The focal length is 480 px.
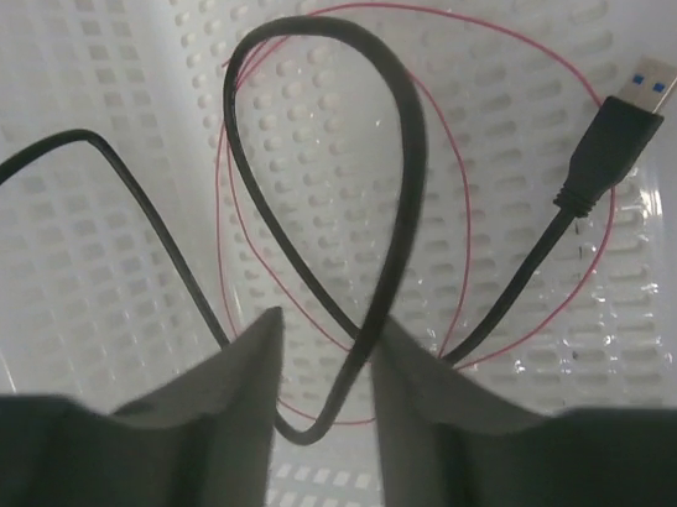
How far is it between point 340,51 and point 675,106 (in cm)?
11.4

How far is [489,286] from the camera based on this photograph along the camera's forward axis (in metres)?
0.186

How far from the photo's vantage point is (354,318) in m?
0.219

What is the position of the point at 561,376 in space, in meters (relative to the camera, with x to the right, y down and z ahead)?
(0.084, 0.046, 0.181)

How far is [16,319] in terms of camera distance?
6.98 inches

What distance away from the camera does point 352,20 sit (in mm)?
185

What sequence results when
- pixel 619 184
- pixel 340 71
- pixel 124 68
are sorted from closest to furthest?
pixel 619 184 < pixel 340 71 < pixel 124 68

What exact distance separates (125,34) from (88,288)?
4.58 inches

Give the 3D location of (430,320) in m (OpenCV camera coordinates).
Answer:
(0.038, 0.028, 0.202)

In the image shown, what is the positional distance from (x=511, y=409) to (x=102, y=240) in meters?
0.185

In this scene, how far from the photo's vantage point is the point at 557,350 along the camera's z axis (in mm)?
180

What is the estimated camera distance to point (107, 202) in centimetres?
20.7

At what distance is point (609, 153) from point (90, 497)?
0.159m

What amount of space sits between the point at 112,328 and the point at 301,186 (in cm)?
10.2

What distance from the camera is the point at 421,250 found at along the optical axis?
7.73 inches

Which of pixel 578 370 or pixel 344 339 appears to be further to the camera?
pixel 344 339

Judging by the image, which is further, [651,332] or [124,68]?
[124,68]

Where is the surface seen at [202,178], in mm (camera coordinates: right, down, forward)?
(-67, -37, 236)

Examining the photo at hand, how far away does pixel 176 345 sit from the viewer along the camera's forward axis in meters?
0.225

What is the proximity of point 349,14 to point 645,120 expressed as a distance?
0.357 feet

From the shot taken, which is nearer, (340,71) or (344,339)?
(340,71)

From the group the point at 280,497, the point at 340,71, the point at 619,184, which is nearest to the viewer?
the point at 619,184

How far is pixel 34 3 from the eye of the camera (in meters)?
0.192
